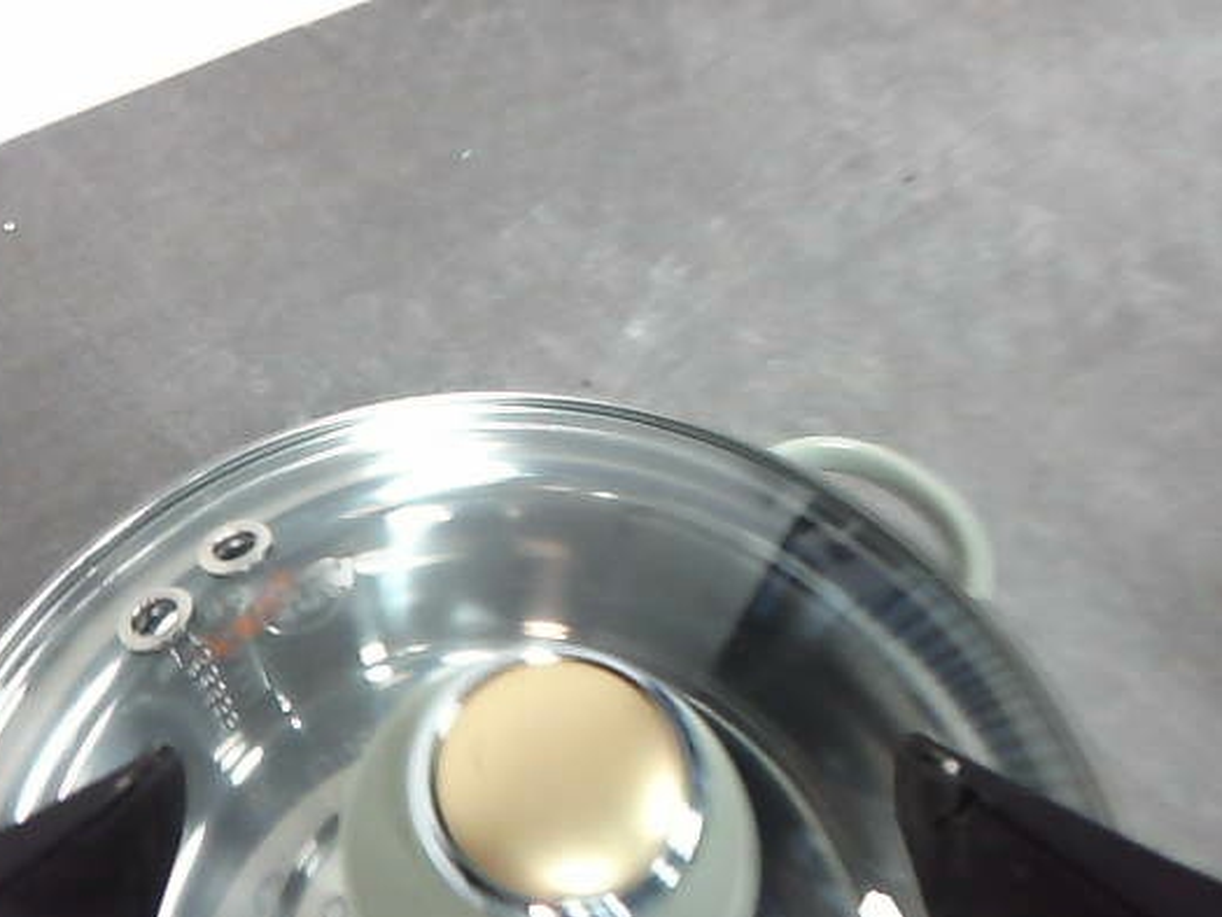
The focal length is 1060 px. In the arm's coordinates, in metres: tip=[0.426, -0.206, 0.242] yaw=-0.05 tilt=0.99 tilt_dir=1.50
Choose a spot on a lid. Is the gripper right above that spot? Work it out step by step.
Lid: pixel (479, 584)
Going straight down, the gripper lands at: (535, 859)
Gap right in the image ≈ -0.014 m
Gap up in the image ≈ 0.109 m
Image right, in the arm's axes = (cos(yaw), sin(yaw)) = (cos(-0.05), sin(-0.05)) = (0.999, -0.050)
Image up, in the arm's axes = (-sin(yaw), cos(yaw)) = (0.050, 0.999)
Move = gap right * image right + gap up * image up = -0.014 * (0.999, -0.050) + 0.109 * (0.050, 0.999) = (-0.009, 0.110) m
New position = tip + move = (0.426, -0.206) + (-0.009, 0.110) = (0.417, -0.096) m
Length of the move = sqrt((-0.009)^2 + 0.110^2) = 0.110 m
Lined up (within 0.02 m)? 0.110 >= 0.02, so no
